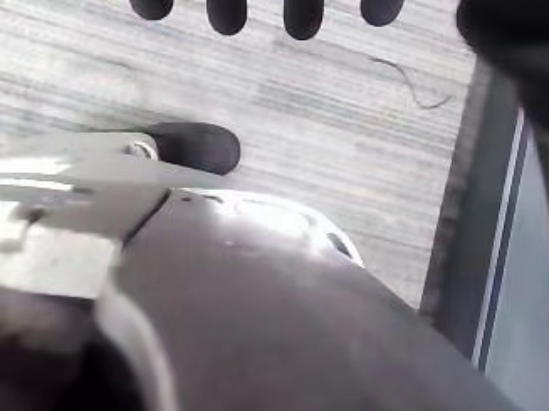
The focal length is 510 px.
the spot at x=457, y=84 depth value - 63.0 centimeters
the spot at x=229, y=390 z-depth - 7.9 centimeters
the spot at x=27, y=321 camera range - 9.4 centimeters
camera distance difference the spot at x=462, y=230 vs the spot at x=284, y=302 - 51.0 centimeters
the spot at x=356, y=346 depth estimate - 9.1 centimeters
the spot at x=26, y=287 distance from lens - 10.3 centimeters
